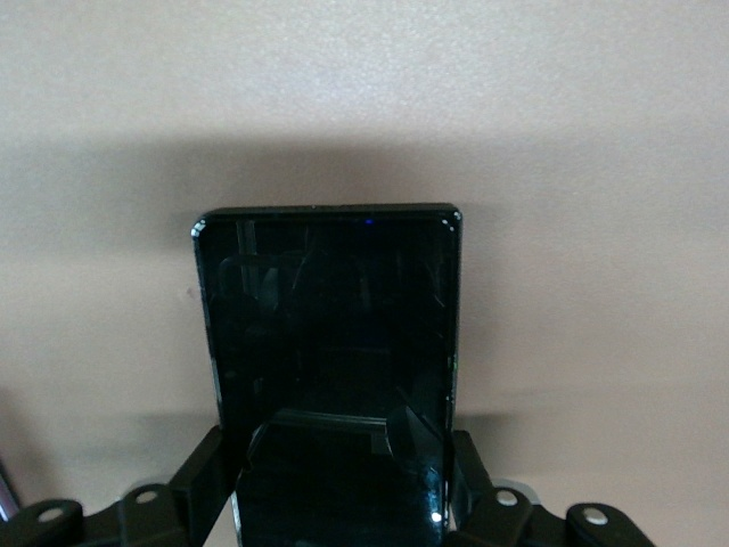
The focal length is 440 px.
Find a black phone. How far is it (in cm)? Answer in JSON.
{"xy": [330, 302], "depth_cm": 12.0}
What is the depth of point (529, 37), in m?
0.110
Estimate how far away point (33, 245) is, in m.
0.122
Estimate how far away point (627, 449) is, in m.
0.153
